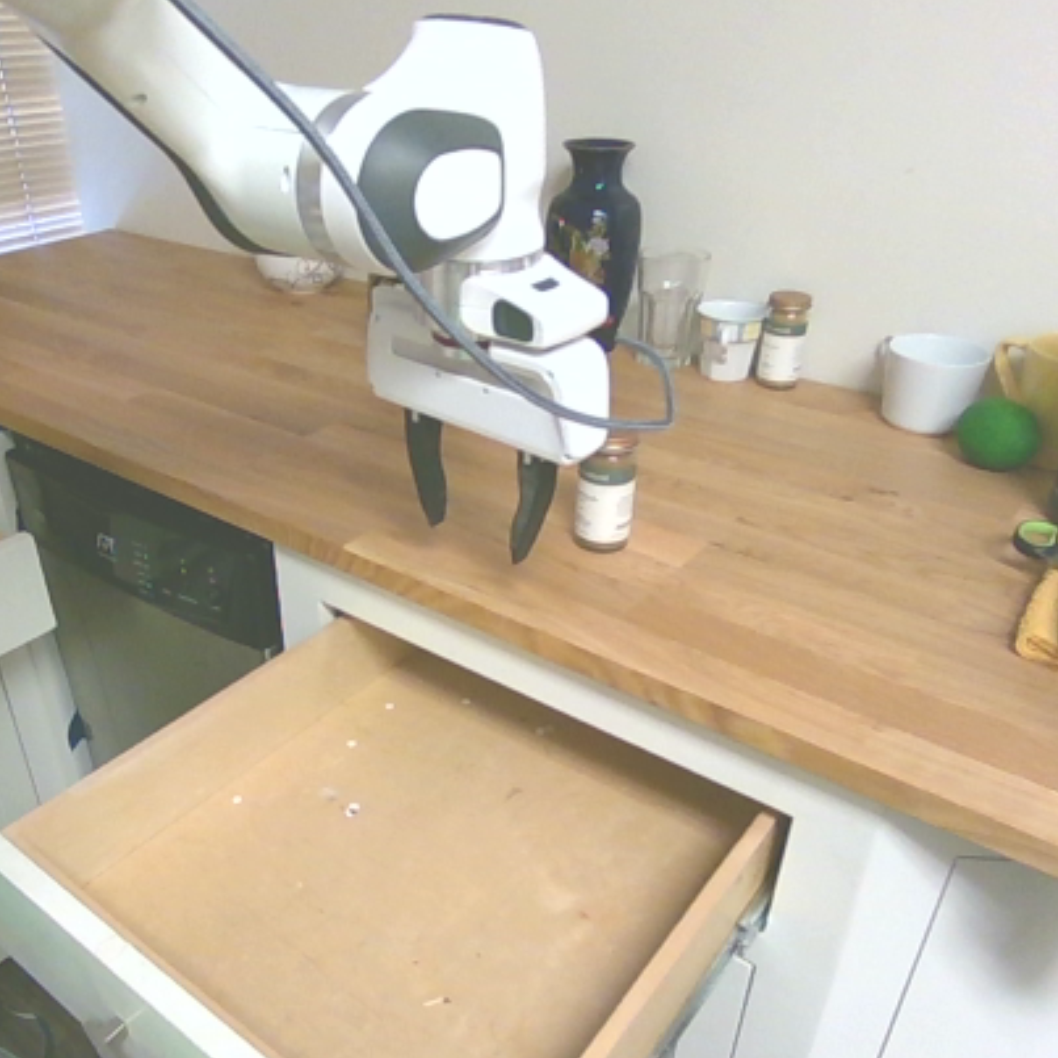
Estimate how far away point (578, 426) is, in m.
0.646
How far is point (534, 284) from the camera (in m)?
0.638
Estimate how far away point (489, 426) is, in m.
0.701
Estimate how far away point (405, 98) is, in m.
0.540
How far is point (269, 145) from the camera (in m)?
0.570
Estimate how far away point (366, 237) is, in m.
0.547
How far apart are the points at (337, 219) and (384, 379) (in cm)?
21.2
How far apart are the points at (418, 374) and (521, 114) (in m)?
0.192
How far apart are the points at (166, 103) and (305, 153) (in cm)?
7.7
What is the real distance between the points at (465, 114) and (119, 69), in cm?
18.0
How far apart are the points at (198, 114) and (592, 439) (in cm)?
30.0
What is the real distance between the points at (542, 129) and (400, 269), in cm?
13.5
